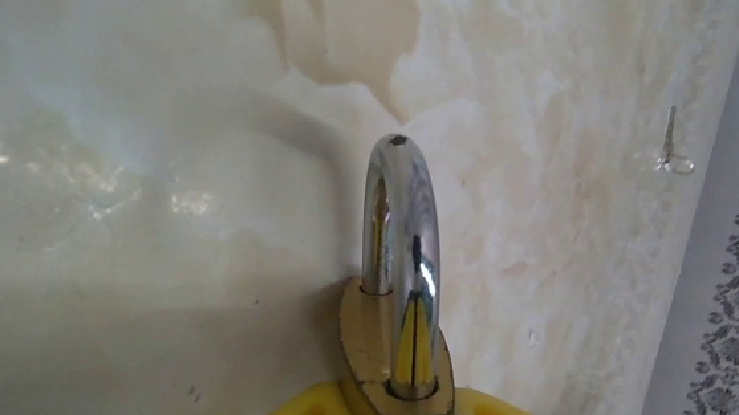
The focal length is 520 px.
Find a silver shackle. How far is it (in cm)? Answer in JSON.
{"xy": [400, 207], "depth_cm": 7.7}
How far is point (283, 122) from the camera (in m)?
0.088
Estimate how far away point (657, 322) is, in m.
0.515
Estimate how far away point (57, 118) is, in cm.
6.1
